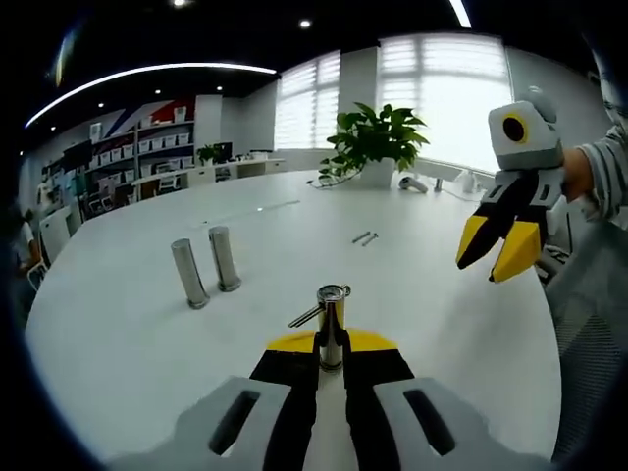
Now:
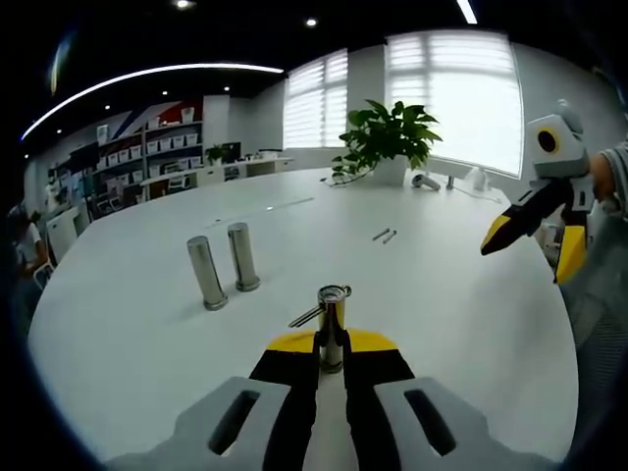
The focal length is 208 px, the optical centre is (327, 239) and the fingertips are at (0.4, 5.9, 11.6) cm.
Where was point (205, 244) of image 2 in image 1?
[188, 247]
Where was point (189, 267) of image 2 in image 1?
[174, 268]
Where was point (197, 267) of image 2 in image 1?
[181, 268]
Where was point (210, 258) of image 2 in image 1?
[192, 260]
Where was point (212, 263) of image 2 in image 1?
[195, 264]
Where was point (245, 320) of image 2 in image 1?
[225, 319]
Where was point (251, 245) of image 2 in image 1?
[231, 248]
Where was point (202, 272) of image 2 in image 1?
[186, 273]
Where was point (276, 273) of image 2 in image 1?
[256, 274]
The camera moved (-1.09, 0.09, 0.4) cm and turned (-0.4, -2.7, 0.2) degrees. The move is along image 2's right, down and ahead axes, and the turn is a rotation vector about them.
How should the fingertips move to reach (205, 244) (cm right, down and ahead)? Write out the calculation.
In image 1: (188, 247)
Lens distortion: too large to triangulate
Depth by eye ≈ 14.7 cm
Right of the camera ≈ -9.8 cm
Down from the camera ≈ 0.4 cm
Offset = (right, down, depth) − fingertips = (-9.8, 0.4, 14.7) − (0.4, 5.9, 11.6) = (-10.2, -5.5, 3.1) cm
Is that point where the fingertips would close? no
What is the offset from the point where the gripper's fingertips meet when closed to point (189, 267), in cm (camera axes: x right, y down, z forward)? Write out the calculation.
In image 1: (174, 268)
Lens distortion: too large to triangulate
Depth by eye ≈ 22.3 cm
Right of the camera ≈ -17.6 cm
Down from the camera ≈ 3.6 cm
Offset = (right, down, depth) − fingertips = (-17.6, 3.6, 22.3) − (0.4, 5.9, 11.6) = (-18.0, -2.3, 10.7) cm
Is that point where the fingertips would close? no
